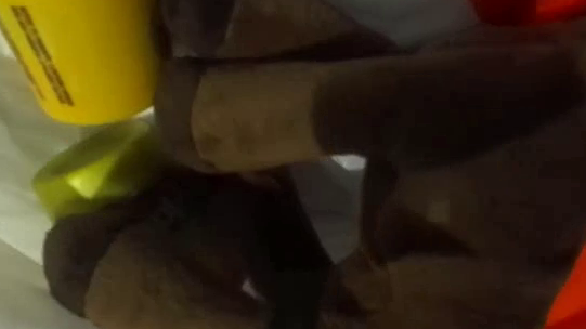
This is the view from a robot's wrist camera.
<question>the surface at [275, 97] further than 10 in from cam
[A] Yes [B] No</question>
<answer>B</answer>
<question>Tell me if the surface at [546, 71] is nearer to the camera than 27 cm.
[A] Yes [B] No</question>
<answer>A</answer>
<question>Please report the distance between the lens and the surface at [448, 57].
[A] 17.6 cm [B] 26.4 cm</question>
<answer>A</answer>
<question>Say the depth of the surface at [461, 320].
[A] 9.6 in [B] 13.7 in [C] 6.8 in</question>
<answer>C</answer>
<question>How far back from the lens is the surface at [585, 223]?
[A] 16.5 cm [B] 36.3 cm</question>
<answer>A</answer>
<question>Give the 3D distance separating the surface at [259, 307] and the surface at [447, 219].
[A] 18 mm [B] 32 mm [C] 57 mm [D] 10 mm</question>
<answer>C</answer>
